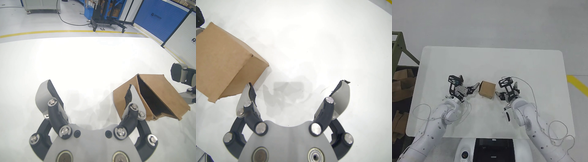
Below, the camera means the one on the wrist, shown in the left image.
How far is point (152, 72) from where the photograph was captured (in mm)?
284

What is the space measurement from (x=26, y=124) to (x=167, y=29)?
3.505m

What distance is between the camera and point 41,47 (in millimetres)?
223

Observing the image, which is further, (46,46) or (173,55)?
(173,55)

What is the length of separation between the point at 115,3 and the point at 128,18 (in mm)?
918

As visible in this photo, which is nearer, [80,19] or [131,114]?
[131,114]

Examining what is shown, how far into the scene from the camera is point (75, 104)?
0.154 m

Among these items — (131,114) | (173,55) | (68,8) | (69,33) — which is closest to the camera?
(131,114)

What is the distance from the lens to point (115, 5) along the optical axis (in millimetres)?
2119

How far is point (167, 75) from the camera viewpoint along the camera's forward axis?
1.000ft

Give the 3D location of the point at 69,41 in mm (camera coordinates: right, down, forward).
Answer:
(-91, -151, 270)

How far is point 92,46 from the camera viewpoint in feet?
0.943

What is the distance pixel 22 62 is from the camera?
0.178 metres

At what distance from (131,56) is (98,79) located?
0.683ft

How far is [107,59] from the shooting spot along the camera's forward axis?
0.262 meters

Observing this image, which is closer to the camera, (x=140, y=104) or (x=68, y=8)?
(x=140, y=104)

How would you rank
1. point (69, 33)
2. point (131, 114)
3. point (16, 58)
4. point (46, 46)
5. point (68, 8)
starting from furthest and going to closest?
1. point (68, 8)
2. point (69, 33)
3. point (46, 46)
4. point (16, 58)
5. point (131, 114)

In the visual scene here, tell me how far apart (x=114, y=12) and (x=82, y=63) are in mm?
3172

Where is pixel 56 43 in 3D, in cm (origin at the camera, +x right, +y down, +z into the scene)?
(-13.0, -13.5, 24.8)

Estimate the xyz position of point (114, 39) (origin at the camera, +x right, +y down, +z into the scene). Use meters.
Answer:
(0.109, -0.222, 0.370)

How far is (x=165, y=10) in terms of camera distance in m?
1.883

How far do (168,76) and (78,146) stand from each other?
0.429 metres

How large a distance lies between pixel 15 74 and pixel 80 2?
5.211 metres
